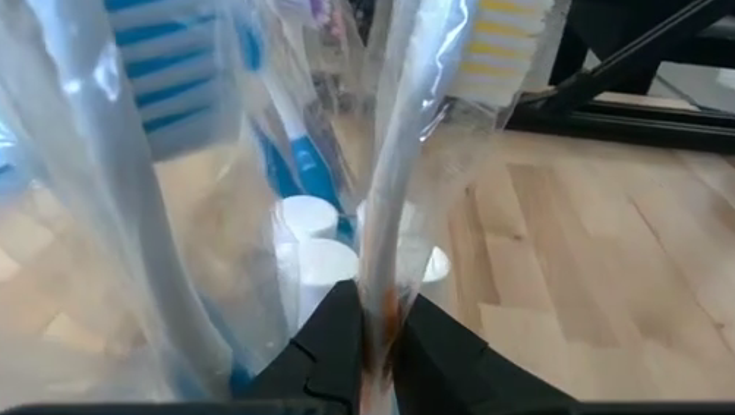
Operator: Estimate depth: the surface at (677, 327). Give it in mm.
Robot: Around 279 millimetres.
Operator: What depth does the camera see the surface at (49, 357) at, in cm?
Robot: Around 22.3 centimetres.
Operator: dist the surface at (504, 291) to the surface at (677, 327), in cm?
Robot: Around 9.5 centimetres.
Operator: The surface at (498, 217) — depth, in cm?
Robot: Around 36.5 centimetres.
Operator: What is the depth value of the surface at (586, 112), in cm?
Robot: Around 52.8 centimetres.
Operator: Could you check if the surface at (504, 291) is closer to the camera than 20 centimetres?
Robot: Nope.
